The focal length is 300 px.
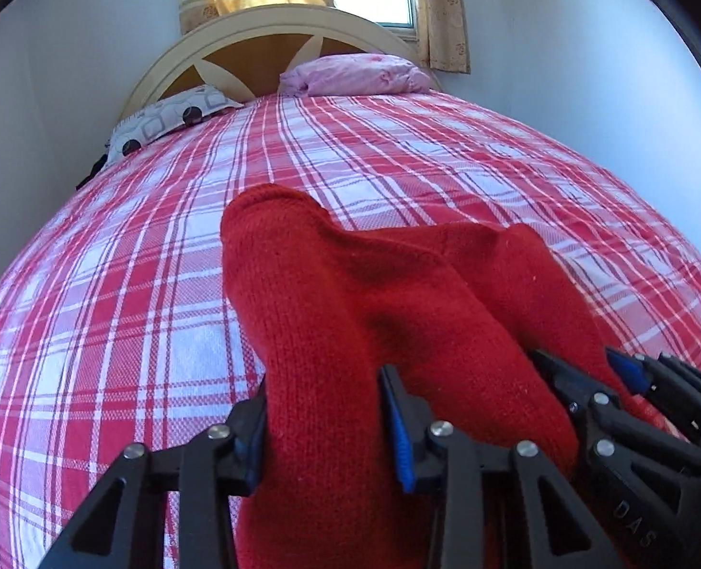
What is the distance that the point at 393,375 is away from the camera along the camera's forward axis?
0.337ft

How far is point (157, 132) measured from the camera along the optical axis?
833 millimetres

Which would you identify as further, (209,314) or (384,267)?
(209,314)

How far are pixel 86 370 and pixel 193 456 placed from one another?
191 millimetres

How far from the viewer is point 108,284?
8.68 inches

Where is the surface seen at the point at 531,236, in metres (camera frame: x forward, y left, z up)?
(0.155, -0.112, 0.031)

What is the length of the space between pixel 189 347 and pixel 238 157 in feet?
1.333

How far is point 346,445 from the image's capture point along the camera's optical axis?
7.7 centimetres

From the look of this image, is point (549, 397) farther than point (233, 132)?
No

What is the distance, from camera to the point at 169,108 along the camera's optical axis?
840mm

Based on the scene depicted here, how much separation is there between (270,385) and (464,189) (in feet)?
0.983

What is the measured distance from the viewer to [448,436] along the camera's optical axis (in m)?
0.070

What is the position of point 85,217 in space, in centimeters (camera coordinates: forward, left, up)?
(40.3, 53.4, 15.0)

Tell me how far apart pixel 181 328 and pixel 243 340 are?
0.052 m

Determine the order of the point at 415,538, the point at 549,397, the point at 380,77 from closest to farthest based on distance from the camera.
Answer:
the point at 415,538 → the point at 549,397 → the point at 380,77

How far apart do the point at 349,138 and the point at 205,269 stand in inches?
14.44

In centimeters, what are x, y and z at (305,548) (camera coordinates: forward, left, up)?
(5.6, 1.1, -7.3)

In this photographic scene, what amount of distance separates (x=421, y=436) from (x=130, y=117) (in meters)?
1.445

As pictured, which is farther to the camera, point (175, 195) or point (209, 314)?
point (175, 195)

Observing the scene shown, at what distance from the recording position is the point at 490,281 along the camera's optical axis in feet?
0.507

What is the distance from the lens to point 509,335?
0.396ft

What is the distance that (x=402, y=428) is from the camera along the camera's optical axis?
0.077 metres

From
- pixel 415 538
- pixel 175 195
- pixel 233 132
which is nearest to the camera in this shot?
pixel 415 538
